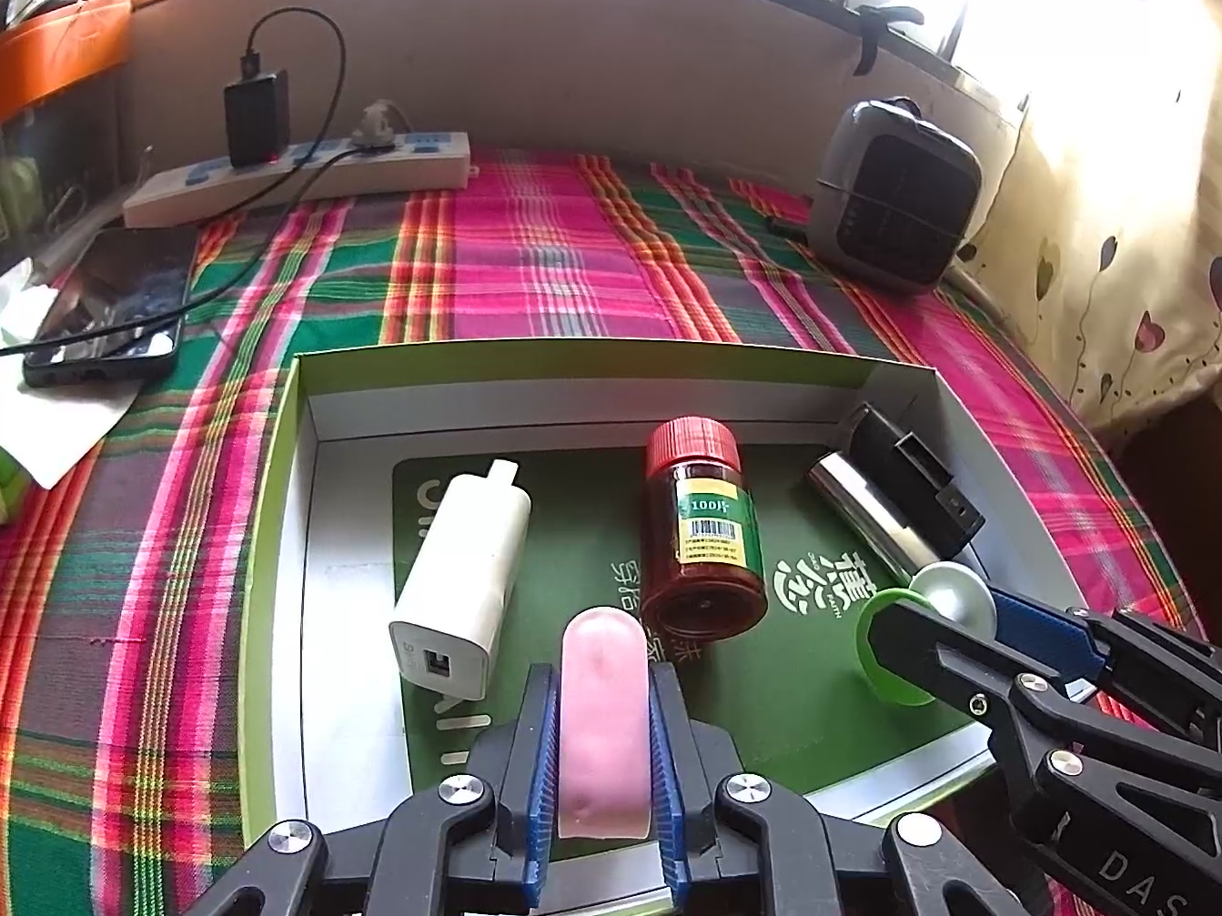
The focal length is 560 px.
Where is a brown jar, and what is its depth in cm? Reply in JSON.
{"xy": [700, 531], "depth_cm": 12.8}
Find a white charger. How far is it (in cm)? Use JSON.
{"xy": [458, 589], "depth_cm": 10.4}
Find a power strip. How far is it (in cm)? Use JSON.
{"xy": [422, 158], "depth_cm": 28.5}
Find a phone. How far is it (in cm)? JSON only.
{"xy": [159, 256], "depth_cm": 20.2}
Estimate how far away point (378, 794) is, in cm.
10.6
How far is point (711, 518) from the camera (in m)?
0.130
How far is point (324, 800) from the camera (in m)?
0.102
